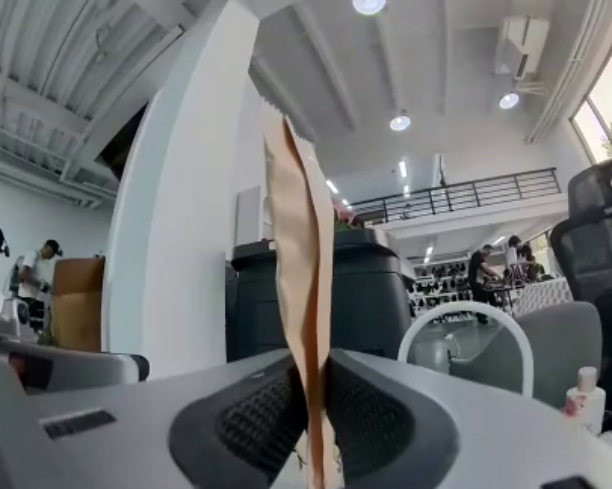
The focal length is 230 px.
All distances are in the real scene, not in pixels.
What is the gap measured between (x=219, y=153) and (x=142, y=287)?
0.465 m

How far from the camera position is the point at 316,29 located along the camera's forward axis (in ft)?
11.113

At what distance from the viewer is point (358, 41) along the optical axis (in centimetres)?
356.6

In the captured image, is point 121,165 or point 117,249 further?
point 121,165

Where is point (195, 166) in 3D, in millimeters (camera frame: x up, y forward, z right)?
(215, 591, -311)

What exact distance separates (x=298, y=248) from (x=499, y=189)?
21.704 ft

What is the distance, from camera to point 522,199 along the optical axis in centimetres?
414.9

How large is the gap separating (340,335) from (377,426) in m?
0.506

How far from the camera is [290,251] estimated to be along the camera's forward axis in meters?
0.103

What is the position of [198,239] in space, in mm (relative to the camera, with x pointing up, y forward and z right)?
(13, 583, -286)

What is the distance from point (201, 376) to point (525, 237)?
282.35 inches

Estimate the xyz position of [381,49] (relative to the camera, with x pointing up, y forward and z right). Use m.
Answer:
(4.070, 3.659, 1.499)

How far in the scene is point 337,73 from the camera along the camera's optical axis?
14.250ft

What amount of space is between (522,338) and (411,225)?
589.9cm

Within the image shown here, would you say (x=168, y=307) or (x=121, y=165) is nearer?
(x=168, y=307)

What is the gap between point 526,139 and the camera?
395.0 cm

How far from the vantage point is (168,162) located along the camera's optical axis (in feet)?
1.677

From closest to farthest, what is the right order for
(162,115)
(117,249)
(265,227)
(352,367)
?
(352,367)
(117,249)
(162,115)
(265,227)

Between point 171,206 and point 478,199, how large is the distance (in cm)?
625.9

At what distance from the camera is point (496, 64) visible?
301.0 cm

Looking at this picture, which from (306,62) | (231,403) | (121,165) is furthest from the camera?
(306,62)

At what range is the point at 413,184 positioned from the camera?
19.020 ft

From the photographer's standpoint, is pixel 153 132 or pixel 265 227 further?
pixel 265 227
